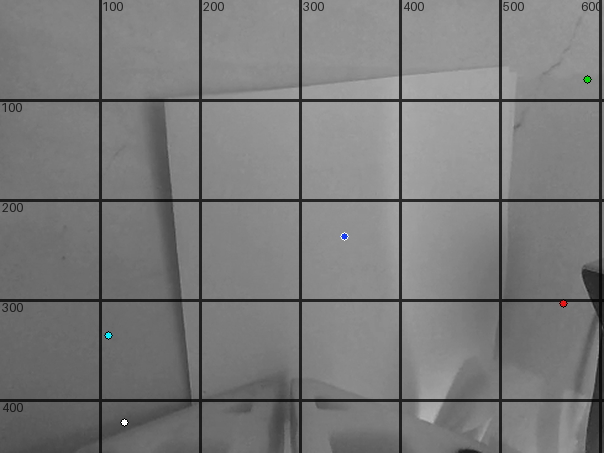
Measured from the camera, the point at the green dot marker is 0.15 metres away.
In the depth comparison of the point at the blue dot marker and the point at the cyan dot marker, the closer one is the point at the cyan dot marker.
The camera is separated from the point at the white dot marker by 0.07 metres.
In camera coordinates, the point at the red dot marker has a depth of 0.18 metres.
